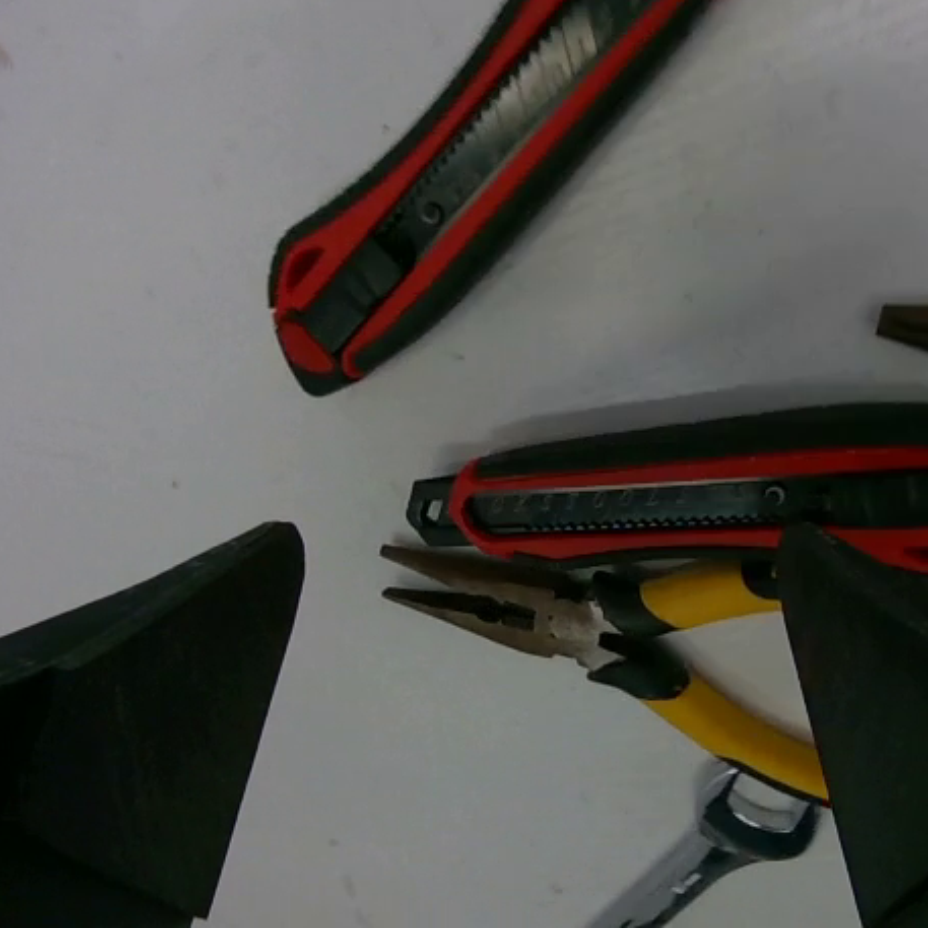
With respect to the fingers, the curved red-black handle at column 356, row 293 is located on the left.
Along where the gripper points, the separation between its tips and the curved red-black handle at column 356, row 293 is 67 millimeters.
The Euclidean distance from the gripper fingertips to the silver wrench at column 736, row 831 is 134 millimeters.
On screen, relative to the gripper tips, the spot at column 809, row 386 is higher.
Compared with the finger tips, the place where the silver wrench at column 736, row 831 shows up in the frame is lower.
